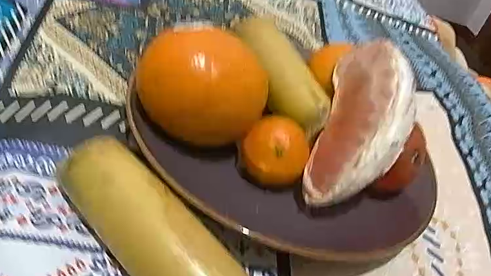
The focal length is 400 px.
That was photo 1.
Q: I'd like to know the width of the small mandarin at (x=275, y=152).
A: 3.3 cm
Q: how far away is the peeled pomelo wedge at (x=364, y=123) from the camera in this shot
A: 17.1 cm
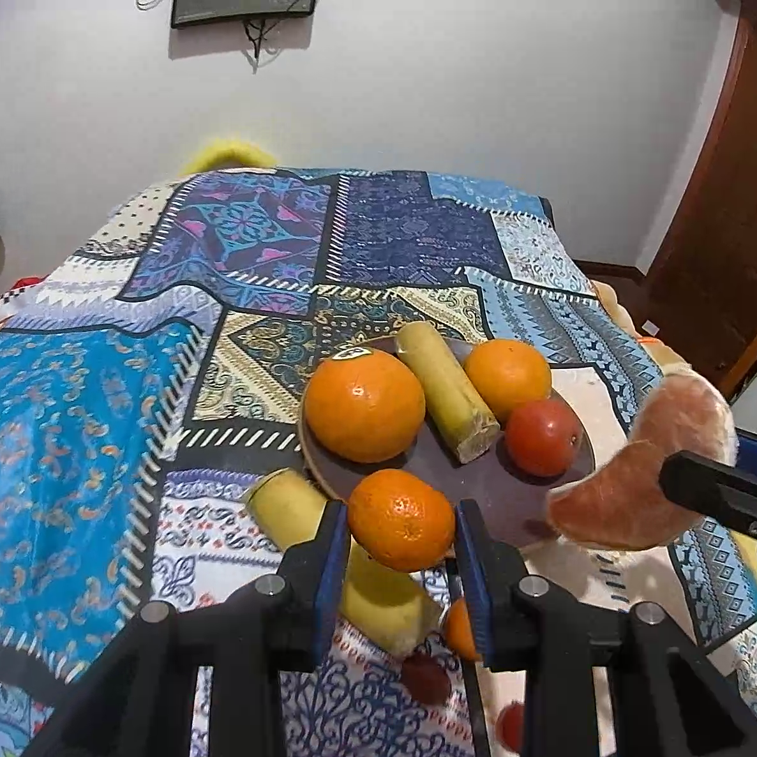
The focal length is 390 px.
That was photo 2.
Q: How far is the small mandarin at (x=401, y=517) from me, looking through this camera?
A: 10.3 cm
